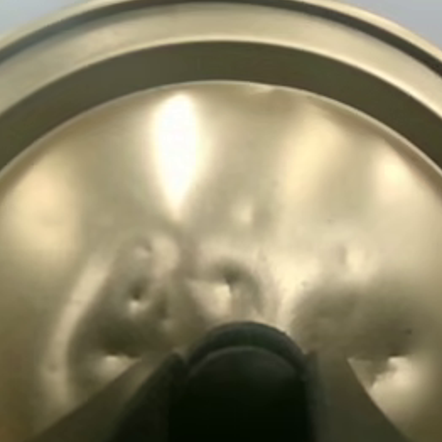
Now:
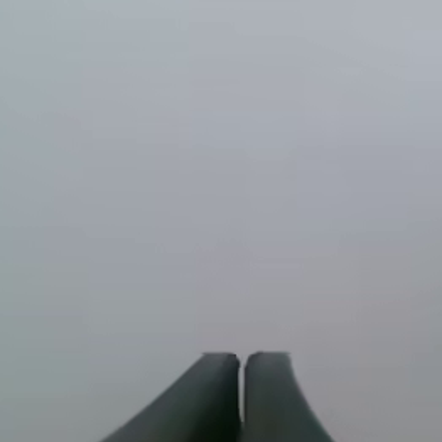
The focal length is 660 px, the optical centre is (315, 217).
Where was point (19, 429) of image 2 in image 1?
out of view
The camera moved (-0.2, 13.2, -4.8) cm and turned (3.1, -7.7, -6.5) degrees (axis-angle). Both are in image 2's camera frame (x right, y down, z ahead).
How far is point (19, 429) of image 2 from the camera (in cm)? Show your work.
Same point in image 1: out of view, so can't triangulate
Depth by eye ≈ 47.5 cm
